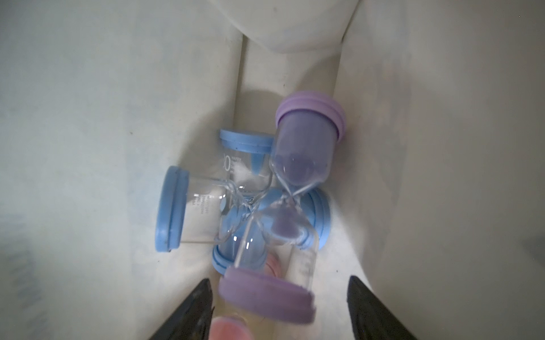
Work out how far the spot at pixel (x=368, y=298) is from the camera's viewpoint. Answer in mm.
Approximately 76 mm.
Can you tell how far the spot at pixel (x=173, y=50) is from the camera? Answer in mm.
Its depth is about 107 mm.
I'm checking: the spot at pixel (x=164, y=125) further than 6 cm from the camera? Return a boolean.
true
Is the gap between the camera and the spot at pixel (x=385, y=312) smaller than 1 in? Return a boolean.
false
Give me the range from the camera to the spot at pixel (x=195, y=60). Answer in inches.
Maybe 4 in.
